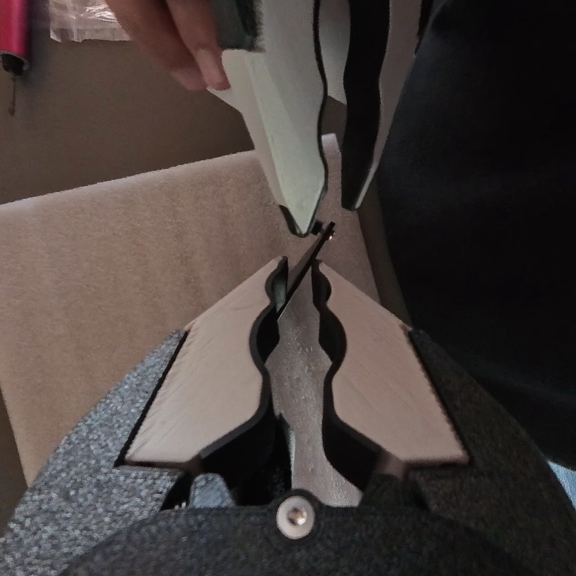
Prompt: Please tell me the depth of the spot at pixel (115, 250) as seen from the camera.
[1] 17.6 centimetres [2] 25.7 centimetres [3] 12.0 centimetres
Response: [2] 25.7 centimetres

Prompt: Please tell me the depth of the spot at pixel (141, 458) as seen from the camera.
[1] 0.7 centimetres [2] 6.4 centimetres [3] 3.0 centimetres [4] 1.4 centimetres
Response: [2] 6.4 centimetres

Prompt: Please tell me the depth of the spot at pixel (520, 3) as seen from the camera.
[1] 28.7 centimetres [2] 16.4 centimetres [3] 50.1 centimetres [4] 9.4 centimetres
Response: [2] 16.4 centimetres

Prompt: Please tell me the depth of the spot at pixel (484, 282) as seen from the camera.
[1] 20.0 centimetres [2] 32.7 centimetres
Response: [1] 20.0 centimetres

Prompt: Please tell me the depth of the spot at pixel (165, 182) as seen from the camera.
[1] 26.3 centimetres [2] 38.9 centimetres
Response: [1] 26.3 centimetres

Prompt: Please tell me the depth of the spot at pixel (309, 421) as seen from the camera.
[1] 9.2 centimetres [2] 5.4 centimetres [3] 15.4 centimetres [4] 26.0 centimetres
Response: [4] 26.0 centimetres

